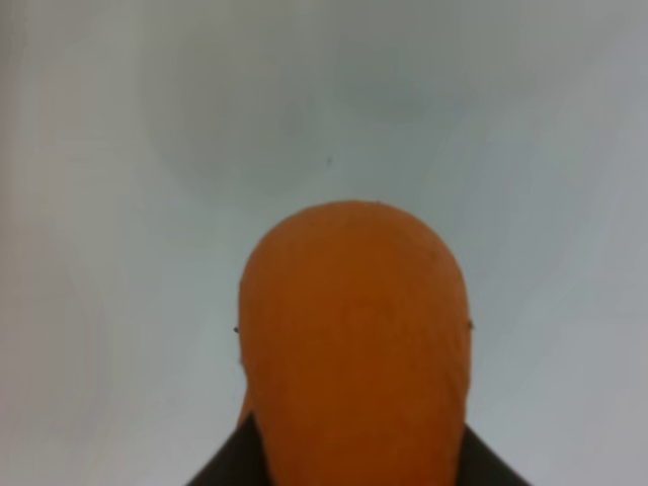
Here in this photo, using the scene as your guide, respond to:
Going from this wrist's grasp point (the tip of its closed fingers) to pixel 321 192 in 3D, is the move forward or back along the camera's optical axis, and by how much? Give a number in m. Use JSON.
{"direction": "forward", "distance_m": 0.135}

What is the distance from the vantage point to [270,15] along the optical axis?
0.239 metres

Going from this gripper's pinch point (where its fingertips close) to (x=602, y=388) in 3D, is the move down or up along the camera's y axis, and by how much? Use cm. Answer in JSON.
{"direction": "down", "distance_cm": 3.5}

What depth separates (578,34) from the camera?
0.244 m

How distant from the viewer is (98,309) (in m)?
0.264

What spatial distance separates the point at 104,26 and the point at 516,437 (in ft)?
0.809

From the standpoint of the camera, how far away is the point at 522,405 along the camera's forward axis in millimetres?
280

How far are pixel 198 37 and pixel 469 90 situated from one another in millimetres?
108

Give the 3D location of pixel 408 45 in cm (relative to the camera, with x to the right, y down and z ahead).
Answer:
(3.2, -7.8, 24.2)

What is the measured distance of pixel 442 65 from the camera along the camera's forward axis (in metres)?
0.245

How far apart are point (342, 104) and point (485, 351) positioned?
12.4 cm

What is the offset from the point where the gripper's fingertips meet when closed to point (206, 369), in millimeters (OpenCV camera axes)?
(-55, 25, 151)

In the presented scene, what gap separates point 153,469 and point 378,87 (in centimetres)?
18.0

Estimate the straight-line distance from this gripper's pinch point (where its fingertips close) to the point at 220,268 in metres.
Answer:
0.150

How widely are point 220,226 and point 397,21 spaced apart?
0.108m

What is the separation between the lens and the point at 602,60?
246mm

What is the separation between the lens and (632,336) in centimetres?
27.4

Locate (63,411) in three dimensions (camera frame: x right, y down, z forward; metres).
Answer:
(-0.116, 0.074, 0.274)

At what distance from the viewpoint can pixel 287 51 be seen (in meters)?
0.242

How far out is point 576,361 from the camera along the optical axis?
276 mm

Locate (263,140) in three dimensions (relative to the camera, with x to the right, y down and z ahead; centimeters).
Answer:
(-2.5, -4.2, 24.9)

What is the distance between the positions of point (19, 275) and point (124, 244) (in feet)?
0.149
